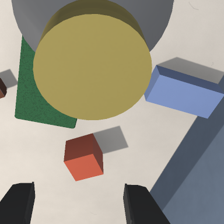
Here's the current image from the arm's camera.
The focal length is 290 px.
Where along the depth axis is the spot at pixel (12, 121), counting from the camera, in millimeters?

321 mm

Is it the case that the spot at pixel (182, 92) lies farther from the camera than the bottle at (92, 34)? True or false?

true

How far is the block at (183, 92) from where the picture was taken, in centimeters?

28.7 cm

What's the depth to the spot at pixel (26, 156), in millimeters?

354 mm

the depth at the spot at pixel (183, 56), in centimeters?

28.7 cm

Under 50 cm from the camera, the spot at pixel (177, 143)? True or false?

true

